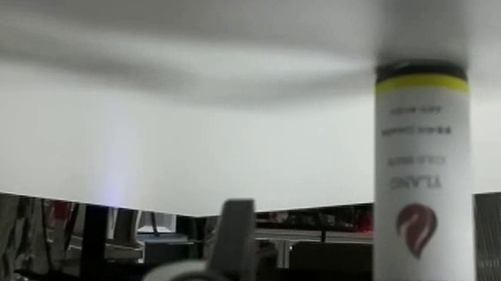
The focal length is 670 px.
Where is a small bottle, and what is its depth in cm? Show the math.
Pixel: (422, 241)
Endpoints: (374, 220), (473, 218)
Span in the image = sqrt((473 - 374)^2 + (220 - 218)^2) = 99 px
Real span ≈ 2.4 cm
Distance = focal length * real span / span in the image = 670 * 2.4 / 99 = 16.2 cm
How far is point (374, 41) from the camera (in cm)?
15.5
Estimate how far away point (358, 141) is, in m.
0.256
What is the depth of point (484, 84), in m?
0.184
